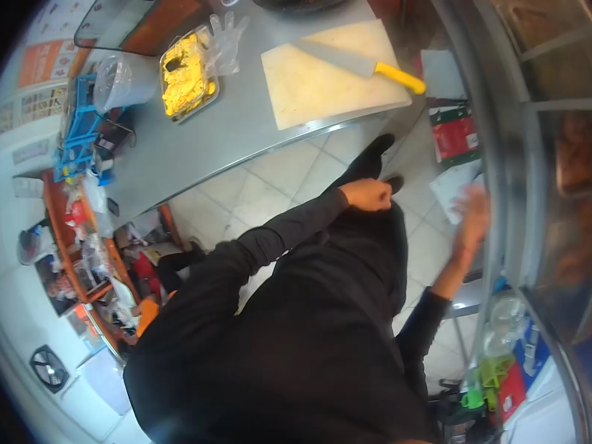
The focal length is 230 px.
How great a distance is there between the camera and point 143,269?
5.425 feet

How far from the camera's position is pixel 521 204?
331mm

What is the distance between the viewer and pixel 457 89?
72.3 cm

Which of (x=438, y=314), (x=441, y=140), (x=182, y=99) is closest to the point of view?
(x=438, y=314)

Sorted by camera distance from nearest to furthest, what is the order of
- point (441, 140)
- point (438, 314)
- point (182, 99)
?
point (438, 314) → point (182, 99) → point (441, 140)

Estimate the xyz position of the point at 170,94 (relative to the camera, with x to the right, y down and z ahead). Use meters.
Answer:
(-0.450, -0.438, 0.616)

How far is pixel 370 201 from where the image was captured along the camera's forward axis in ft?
1.409

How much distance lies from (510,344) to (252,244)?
0.896m

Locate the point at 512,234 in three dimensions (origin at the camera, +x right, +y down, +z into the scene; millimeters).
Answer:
(548, 32, 381)

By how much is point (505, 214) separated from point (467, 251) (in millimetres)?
273

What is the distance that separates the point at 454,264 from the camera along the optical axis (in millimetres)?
340

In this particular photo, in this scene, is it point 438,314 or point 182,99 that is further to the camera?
point 182,99

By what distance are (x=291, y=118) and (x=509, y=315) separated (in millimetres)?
890

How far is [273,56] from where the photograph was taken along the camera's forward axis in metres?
0.506

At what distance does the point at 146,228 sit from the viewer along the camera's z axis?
68.99 inches

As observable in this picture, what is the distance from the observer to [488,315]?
19.69 inches

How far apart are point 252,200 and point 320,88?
3.956 feet

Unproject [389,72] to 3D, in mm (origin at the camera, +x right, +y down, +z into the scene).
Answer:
(206, -348, 410)

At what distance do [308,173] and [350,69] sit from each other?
3.430 feet

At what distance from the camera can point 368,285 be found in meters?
0.350

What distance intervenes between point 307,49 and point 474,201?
53.8 cm

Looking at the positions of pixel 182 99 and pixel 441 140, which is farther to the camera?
pixel 441 140
